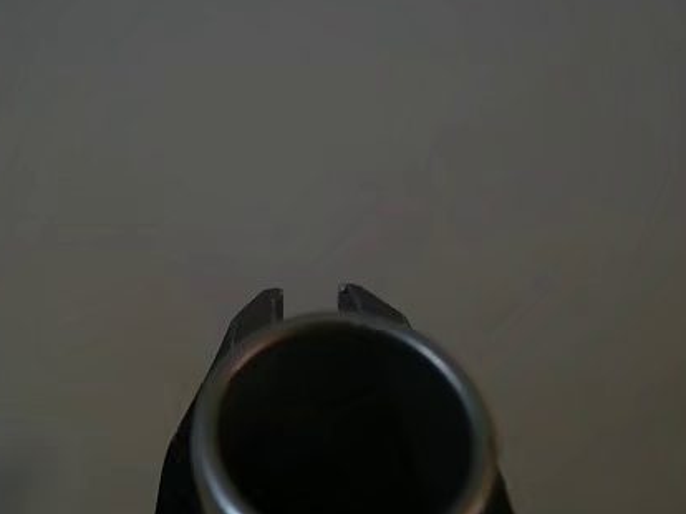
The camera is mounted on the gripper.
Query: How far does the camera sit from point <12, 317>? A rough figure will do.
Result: 38 centimetres
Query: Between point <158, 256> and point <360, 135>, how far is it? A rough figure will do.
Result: 14 centimetres
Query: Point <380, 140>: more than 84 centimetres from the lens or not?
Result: no
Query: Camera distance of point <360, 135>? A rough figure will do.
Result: 37 centimetres
